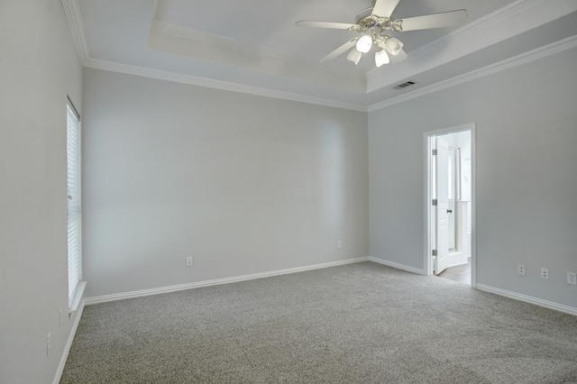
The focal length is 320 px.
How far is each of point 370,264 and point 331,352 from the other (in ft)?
9.75

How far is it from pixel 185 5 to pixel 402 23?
1944 millimetres

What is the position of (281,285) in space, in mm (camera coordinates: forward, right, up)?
(4145, -88, -1211)

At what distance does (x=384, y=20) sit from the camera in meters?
2.58

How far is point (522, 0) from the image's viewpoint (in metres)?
2.82

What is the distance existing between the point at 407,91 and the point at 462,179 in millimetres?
2918

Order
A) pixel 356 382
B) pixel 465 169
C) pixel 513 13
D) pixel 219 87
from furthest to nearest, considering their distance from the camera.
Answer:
pixel 465 169 → pixel 219 87 → pixel 513 13 → pixel 356 382

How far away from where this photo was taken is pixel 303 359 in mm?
2336

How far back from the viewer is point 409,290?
3.90 m

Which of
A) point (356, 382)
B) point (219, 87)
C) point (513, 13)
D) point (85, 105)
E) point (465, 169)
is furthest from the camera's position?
point (465, 169)

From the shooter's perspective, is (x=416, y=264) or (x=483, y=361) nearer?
(x=483, y=361)

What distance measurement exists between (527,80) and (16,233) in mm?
4497

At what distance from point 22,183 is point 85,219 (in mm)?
2208

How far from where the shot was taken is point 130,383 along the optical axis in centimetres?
207

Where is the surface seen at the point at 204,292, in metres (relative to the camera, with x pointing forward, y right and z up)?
(3.87, -1.02, -1.22)

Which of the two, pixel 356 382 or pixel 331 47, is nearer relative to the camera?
pixel 356 382

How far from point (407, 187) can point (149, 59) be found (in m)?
3.85

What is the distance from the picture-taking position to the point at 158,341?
264 centimetres

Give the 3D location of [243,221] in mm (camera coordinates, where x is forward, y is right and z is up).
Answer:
(4406, -616, -404)

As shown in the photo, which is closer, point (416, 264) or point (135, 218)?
point (135, 218)

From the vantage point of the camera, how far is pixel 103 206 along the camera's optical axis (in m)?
3.54

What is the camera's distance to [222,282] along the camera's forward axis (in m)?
4.23

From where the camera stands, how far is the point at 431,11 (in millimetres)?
3047
